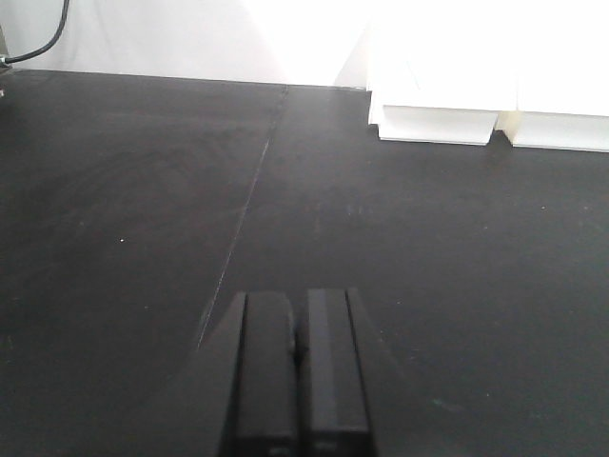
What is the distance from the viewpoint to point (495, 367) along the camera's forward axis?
0.296 m

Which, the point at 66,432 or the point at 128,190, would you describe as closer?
the point at 66,432

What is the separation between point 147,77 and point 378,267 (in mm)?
563

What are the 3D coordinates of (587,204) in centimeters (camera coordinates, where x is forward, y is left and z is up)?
(46.4, -28.8, 0.4)

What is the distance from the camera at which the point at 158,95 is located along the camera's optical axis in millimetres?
694

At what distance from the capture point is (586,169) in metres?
0.523

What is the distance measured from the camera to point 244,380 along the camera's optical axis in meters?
0.082

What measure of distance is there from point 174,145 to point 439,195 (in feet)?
0.999

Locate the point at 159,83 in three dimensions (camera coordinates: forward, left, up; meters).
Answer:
(0.743, 0.213, 0.197)

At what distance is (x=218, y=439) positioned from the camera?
0.063 metres

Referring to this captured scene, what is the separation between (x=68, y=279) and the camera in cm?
35.0

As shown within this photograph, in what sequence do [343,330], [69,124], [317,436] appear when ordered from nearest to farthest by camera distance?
1. [317,436]
2. [343,330]
3. [69,124]

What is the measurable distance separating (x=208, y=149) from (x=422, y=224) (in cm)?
26.0

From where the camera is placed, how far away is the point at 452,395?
27.7 centimetres

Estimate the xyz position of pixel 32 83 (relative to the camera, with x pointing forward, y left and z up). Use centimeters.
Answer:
(72.4, 40.1, 19.1)

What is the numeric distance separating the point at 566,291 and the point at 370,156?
0.251 meters

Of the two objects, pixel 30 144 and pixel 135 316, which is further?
pixel 30 144

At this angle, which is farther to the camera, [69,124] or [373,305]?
[69,124]

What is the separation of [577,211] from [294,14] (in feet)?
1.584

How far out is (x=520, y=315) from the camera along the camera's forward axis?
0.335 m

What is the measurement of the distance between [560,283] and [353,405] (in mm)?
351

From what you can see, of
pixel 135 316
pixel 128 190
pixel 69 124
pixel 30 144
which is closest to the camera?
pixel 135 316

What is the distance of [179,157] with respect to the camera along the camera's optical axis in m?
0.527
